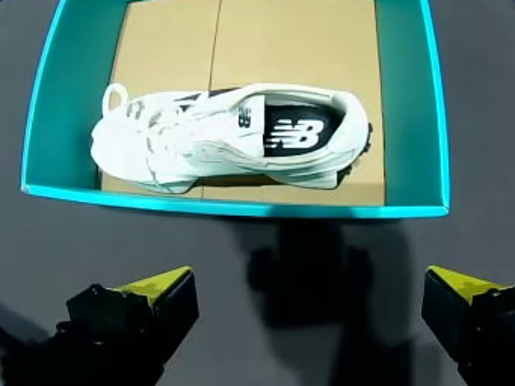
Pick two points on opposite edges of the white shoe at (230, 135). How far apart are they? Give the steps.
Real size ≈ 7.4 cm
Endpoints: (230, 89), (231, 175)
Size in pixels = √((231 − 230)² + (175 − 89)²) = 86 px
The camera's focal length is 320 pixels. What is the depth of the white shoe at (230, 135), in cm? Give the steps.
Distance = focal length × real size / size in pixels = 320 × 7.4 / 86 = 27.5 cm
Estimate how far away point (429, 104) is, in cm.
25.3
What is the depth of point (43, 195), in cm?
20.2
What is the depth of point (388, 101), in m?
0.35
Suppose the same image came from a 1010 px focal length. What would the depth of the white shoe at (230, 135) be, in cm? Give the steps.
Distance = focal length × real size / size in pixels = 1010 × 7.4 / 86 = 86.9 cm
